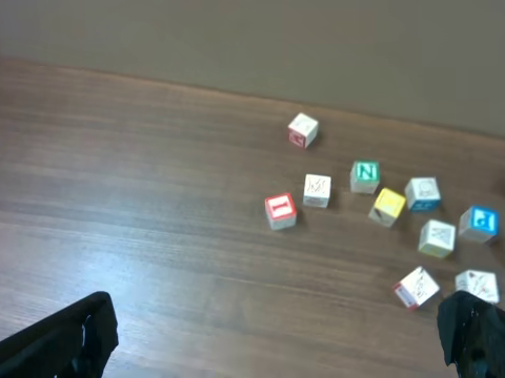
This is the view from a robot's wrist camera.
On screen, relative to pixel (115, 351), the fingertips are higher.
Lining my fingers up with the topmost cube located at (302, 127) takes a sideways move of 1 inch to the right.
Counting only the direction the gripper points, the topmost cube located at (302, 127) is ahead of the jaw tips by 15 inches.
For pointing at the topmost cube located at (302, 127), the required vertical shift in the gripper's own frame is down.
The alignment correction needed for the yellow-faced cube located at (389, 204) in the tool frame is 5 inches to the right and 5 inches down.
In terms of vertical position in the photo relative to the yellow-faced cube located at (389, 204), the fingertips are further down.
